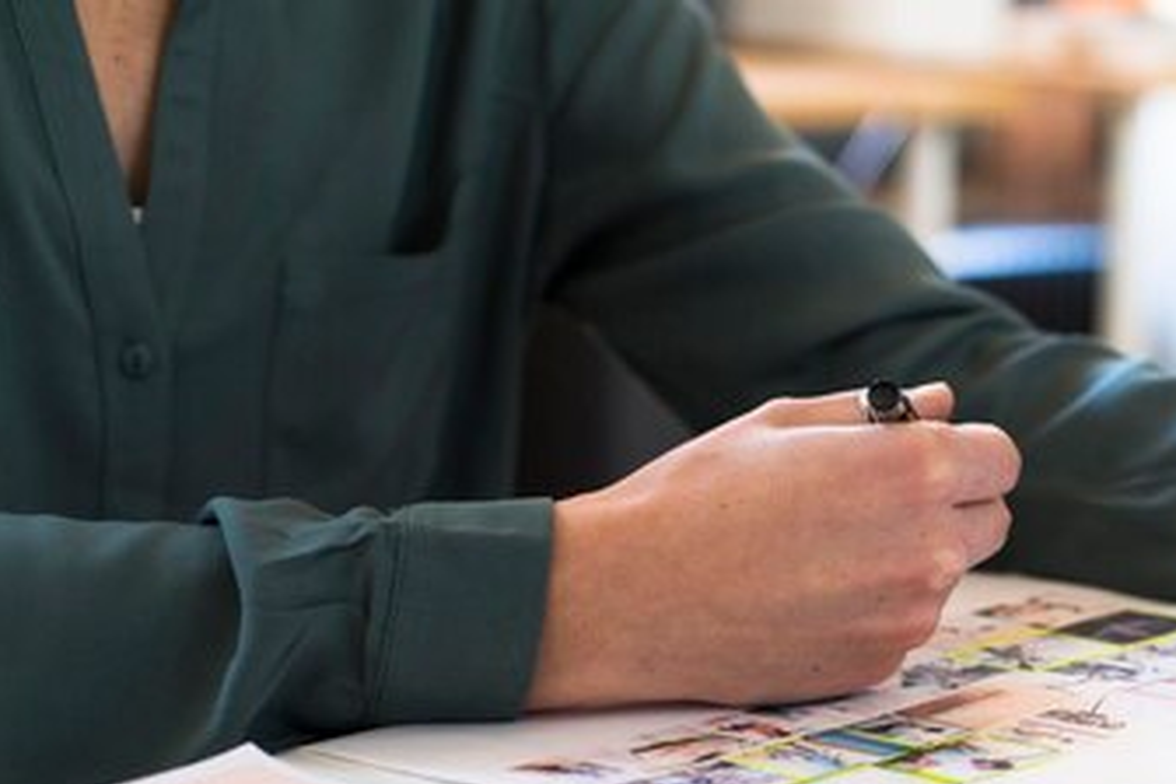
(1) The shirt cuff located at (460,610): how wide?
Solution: About 0.06 metres
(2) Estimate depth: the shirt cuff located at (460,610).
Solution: About 1.22 metres
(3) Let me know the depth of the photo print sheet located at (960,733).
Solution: About 1.23 metres
